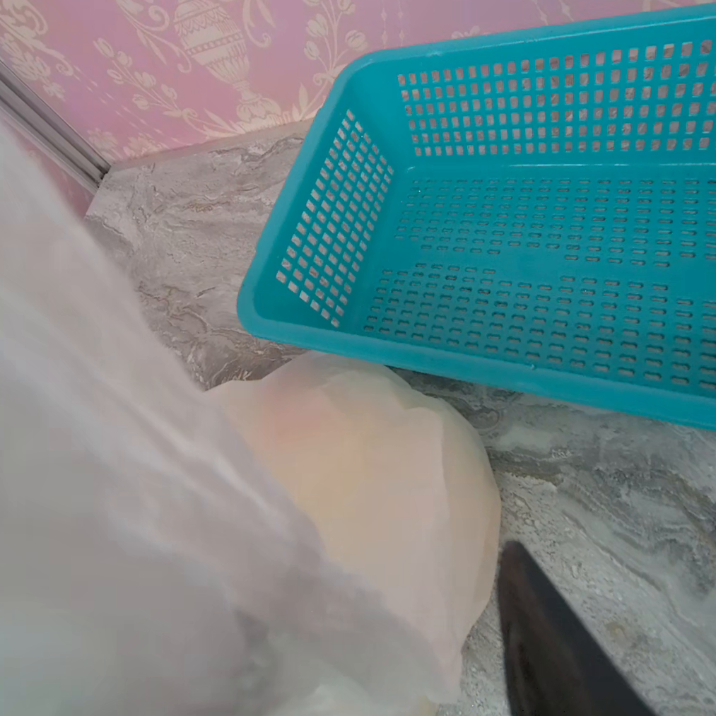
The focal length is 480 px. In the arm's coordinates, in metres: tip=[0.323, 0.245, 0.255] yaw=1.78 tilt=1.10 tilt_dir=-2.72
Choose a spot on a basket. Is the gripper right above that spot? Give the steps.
Basket: at (603, 213)
Going straight down, the gripper lands at: (522, 625)
Offset right in the image ~ 0.110 m
Offset up in the image ~ 0.268 m
Image right, in the arm's axes = (cos(yaw), sin(yaw)) = (cos(1.78), sin(1.78)) = (-0.208, 0.978)
Image up, in the arm's axes = (-sin(yaw), cos(yaw)) = (-0.978, -0.208)
Move = offset right * image right + offset up * image up = 0.110 * (-0.208, 0.978) + 0.268 * (-0.978, -0.208) = (-0.285, 0.052) m
New position = tip + move = (0.323, 0.245) + (-0.285, 0.052) = (0.038, 0.297) m
Length of the move = sqrt((-0.285)**2 + 0.052**2) = 0.290 m
Lined up (within 0.02 m)? 0.290 >= 0.02, so no
